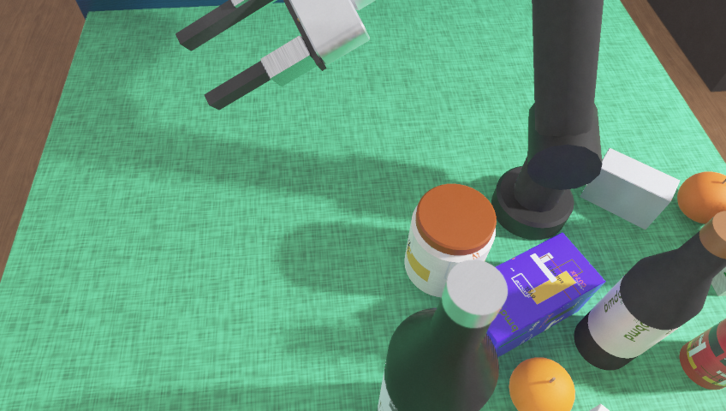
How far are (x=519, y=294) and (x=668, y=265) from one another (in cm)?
13.3

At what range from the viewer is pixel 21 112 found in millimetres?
1879

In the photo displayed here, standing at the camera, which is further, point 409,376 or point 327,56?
point 327,56

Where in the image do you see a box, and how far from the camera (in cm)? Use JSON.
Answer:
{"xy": [542, 291], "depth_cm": 49.9}

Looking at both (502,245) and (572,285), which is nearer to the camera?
(572,285)

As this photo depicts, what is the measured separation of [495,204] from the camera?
0.627 m

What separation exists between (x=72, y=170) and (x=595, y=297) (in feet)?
2.185

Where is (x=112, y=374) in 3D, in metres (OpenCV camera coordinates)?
(-0.255, 0.172, 0.521)

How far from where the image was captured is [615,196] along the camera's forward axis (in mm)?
623

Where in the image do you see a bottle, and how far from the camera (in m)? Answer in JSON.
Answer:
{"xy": [447, 347], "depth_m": 0.288}

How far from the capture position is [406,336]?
33.2 centimetres

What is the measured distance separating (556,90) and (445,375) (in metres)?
0.282

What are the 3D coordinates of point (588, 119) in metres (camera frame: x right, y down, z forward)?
(0.215, -0.082, 0.488)

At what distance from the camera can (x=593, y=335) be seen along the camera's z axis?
50.8 cm

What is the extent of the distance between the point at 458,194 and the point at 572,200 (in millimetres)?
178

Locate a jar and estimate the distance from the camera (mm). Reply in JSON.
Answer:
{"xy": [447, 235], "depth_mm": 495}

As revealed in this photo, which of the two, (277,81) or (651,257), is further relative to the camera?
(277,81)

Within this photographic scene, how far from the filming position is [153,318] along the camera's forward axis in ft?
1.823

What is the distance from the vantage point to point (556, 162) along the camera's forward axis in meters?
0.512

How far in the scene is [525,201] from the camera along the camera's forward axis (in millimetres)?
598
